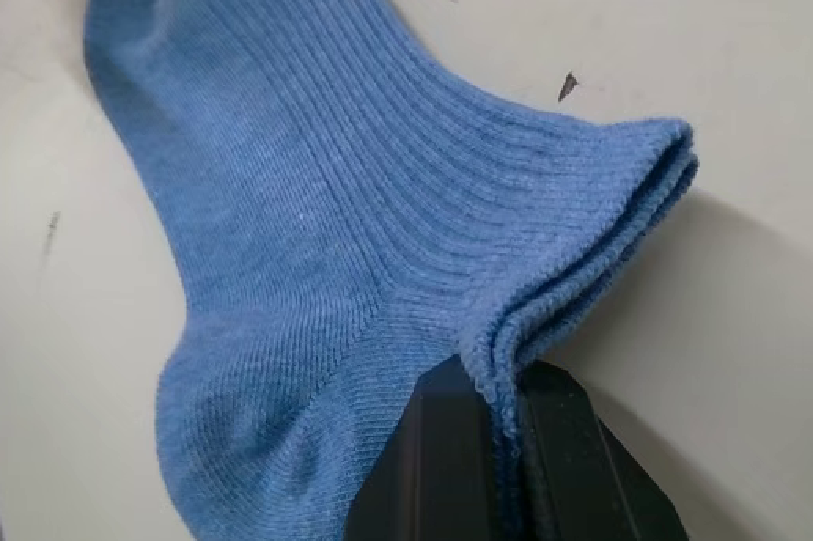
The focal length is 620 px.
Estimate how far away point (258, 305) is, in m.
0.12
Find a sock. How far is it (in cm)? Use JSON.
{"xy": [375, 217], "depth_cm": 11.7}
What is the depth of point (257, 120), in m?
0.14
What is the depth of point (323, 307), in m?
0.12
